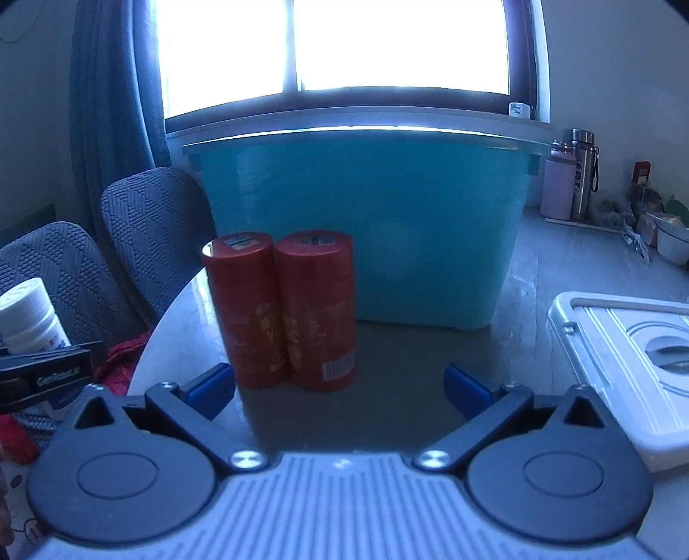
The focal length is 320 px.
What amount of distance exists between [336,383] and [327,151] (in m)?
0.168

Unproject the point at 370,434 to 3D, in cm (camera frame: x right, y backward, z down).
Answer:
(1.5, -19.7, 9.5)

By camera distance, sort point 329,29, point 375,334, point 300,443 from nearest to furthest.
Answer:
point 300,443 < point 375,334 < point 329,29

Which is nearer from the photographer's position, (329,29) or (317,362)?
(317,362)

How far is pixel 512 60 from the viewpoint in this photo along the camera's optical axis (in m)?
0.659

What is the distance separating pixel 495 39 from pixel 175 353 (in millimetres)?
1094

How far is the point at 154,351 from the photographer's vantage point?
0.271 metres

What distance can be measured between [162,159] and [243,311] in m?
0.920

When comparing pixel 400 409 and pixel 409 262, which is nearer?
pixel 400 409

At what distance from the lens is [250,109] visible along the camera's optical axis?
0.859m

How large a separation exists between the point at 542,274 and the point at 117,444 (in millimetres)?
472

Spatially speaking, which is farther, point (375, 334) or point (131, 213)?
point (131, 213)

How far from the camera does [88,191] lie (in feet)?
2.473

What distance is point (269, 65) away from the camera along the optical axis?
81.8 cm

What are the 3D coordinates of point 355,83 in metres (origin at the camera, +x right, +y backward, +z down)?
(0.023, -0.830, -0.622)

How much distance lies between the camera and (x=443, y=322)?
0.286 metres

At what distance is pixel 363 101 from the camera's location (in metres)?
0.821

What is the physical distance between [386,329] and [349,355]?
8.0cm

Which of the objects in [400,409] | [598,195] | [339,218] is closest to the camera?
[400,409]

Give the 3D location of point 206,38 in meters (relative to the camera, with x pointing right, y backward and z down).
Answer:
(-0.490, -0.778, -0.872)

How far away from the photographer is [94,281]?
53.3cm

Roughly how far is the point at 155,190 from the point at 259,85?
472 mm

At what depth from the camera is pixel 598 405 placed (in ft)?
0.205
